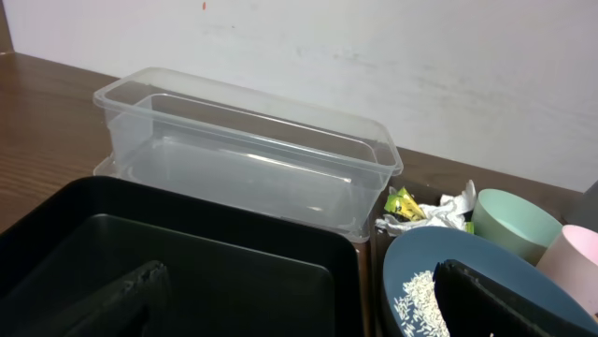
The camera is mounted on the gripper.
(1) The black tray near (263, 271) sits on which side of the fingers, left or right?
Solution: My answer: left.
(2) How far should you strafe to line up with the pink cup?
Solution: About 27.0 cm to the right, I think.
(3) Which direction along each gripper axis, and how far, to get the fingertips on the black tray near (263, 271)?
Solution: It's 3.6 cm to the left, 14.2 cm down and 14.7 cm forward in the gripper's frame.
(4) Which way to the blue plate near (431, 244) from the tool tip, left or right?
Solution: Right, I think.
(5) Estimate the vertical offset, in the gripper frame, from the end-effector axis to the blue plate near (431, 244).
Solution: Shift 14.9 cm down.
